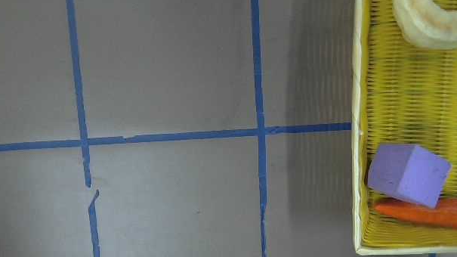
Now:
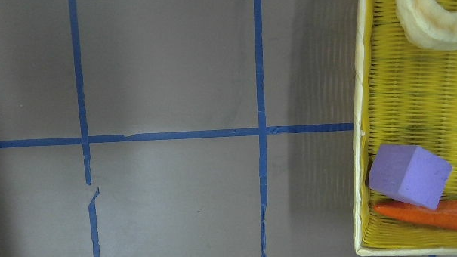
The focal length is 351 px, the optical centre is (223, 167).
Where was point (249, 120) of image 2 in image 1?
[248, 121]
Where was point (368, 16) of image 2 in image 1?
[365, 15]
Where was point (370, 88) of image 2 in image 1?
[368, 87]
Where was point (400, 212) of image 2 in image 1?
[400, 211]
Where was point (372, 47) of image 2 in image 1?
[370, 46]
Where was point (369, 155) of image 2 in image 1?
[368, 154]
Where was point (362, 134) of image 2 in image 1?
[361, 133]
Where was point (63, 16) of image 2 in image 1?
[61, 19]
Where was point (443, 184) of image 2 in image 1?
[442, 183]
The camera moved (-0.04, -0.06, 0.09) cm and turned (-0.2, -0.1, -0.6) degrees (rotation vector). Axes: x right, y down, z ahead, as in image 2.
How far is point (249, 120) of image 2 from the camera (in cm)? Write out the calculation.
Match in image 1: (248, 121)
Lens distortion: small
Corrected for the turn = (248, 121) rotated by (0.2, 0.1, 0.6) degrees = (249, 120)
Disparity in x = 249 - 249 = 0 px, too small to triangulate
Depth by eye ≈ 46.7 cm
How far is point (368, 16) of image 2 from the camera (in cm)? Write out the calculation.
Match in image 1: (365, 15)
Lens distortion: small
Corrected for the turn = (365, 15) rotated by (0.2, 0.1, 0.6) degrees = (368, 15)
Disparity in y = 15 - 16 = -1 px, too small to triangulate
Depth by eye ≈ 40.2 cm
